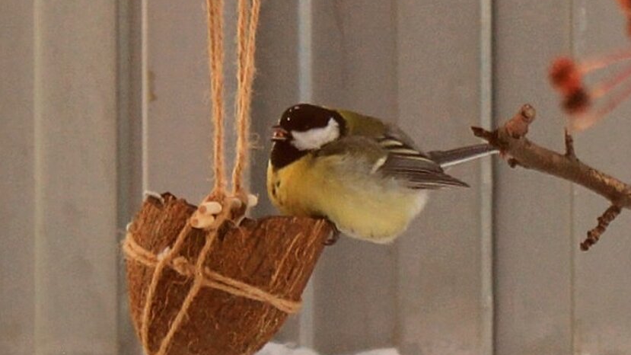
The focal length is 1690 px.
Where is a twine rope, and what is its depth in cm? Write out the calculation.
Location: (209, 277)
Opposite edges: (123, 247), (298, 308)
Size in the image = sqrt((298 - 123)^2 + (308 - 247)^2) = 185 px
True size: about 10.5 cm
Depth = focal length * true size / size in the image = 1690 * 10.5 / 185 = 95.9 cm
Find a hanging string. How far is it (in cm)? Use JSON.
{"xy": [248, 38], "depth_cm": 96.9}
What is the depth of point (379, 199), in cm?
118.9
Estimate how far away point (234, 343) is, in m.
0.967
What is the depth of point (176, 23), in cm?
143.4
